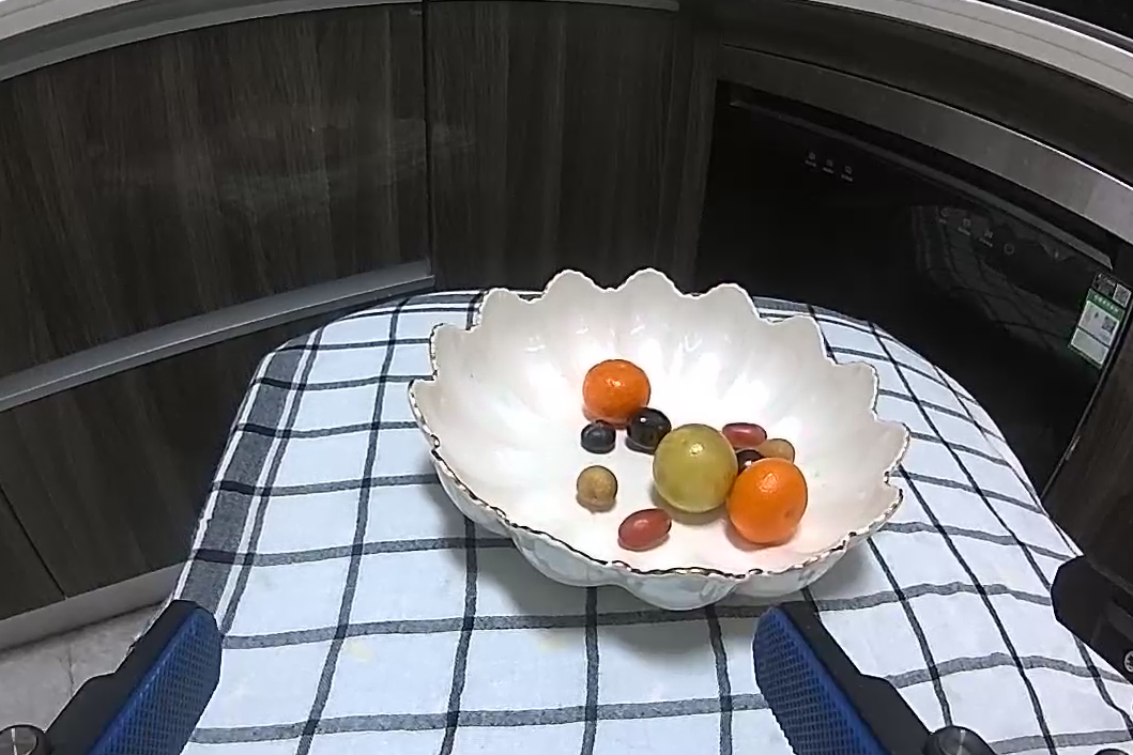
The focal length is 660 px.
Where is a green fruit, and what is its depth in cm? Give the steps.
Pixel: (693, 458)
Opposite edges: (695, 424), (695, 512)
Size in pixels = 512 − 424 = 88 px
Actual size ≈ 4.7 cm
Depth = focal length × actual size / size in pixels = 660 × 4.7 / 88 = 35.2 cm
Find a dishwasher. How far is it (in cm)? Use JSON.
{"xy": [990, 250], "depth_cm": 49.7}
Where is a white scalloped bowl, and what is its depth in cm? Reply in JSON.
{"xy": [496, 410], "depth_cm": 41.4}
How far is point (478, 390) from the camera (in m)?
0.41
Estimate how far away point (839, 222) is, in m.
0.67
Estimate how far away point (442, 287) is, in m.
0.79
